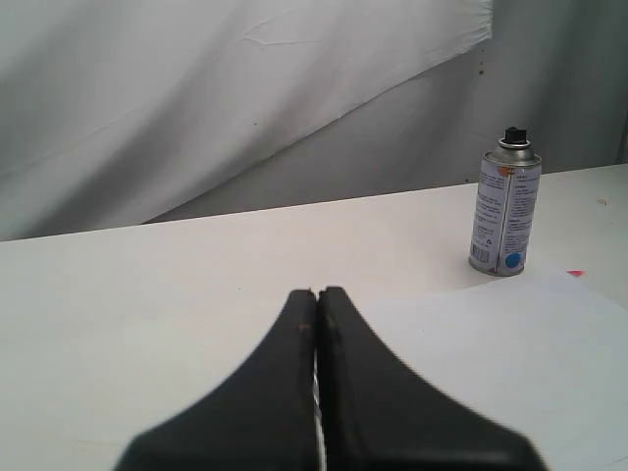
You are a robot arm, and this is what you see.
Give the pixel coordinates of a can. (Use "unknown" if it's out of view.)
column 507, row 217
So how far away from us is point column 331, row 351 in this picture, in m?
roughly 0.090 m
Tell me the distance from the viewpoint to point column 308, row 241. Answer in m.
roughly 0.629 m
